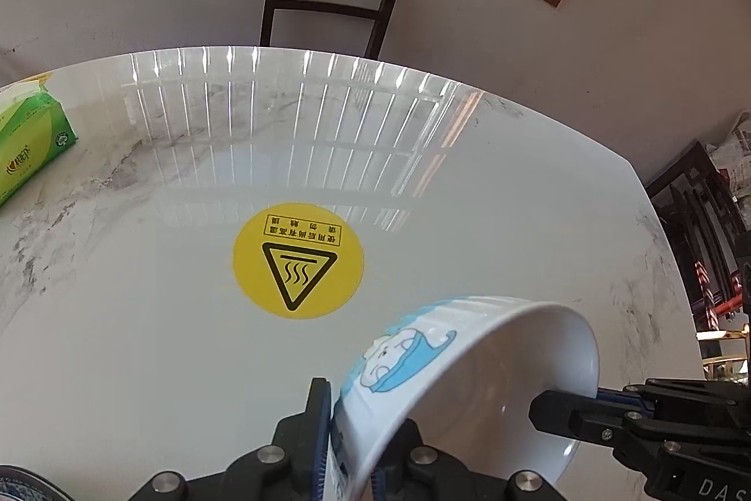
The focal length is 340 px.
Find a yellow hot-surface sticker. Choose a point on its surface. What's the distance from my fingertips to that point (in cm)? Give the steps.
Where the fingertips would meet: pixel (345, 386), depth ≈ 13.1 cm
Yellow hot-surface sticker: pixel (296, 255), depth ≈ 25.4 cm
Ahead = object depth - fingertip depth = 25.4 - 13.1 = 12.3 cm
Right of the fingertips ≈ -3.6 cm
Down from the fingertips ≈ -6.6 cm
Total distance = √(ahead² + right² + down²) = √(12.3² + (-3.6)² + (-6.6)²) = 14.4 cm
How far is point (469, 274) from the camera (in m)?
0.282
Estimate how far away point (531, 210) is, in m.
0.339
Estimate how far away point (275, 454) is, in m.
0.078
